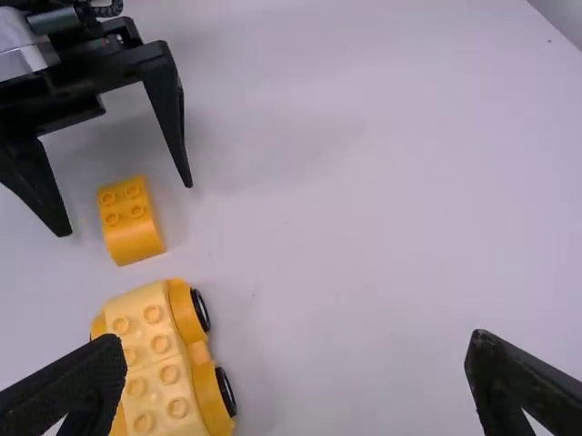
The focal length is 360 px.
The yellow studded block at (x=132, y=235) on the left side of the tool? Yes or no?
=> yes
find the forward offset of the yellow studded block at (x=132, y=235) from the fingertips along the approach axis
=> About 0.13 m, forward only.
